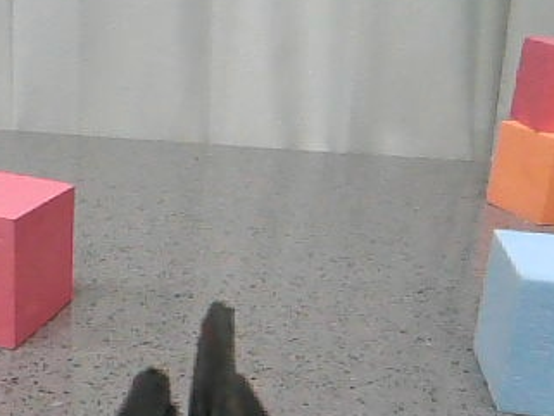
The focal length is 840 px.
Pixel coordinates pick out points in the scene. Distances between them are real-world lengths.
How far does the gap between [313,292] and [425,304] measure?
0.191ft

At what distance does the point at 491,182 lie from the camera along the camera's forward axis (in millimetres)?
654

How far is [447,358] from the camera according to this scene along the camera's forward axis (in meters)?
0.39

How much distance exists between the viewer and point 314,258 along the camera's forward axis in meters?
0.51

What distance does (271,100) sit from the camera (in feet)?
2.56

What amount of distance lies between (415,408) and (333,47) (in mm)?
476

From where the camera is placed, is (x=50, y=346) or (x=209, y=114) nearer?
(x=50, y=346)

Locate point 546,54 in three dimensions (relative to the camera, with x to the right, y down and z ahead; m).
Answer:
(0.181, -0.104, 0.602)

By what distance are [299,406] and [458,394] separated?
2.78 inches

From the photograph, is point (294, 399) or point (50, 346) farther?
point (50, 346)

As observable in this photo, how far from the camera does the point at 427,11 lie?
2.500 ft

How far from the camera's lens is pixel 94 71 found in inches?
30.13

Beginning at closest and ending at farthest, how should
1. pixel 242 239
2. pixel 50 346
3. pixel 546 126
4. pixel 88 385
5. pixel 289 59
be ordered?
pixel 88 385
pixel 50 346
pixel 242 239
pixel 546 126
pixel 289 59

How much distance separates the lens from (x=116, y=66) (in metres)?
0.77

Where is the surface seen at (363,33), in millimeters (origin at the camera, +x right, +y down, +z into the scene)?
(75, -153, 765)

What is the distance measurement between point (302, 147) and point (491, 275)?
0.43 m

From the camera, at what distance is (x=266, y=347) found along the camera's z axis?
1.262ft

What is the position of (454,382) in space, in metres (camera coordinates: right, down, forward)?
(0.076, 0.075, 0.371)

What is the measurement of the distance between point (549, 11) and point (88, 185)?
42.3cm

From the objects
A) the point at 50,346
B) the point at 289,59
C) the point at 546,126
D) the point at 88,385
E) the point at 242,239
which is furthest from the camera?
the point at 289,59

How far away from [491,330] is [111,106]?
0.49 m

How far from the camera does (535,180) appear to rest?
613 mm
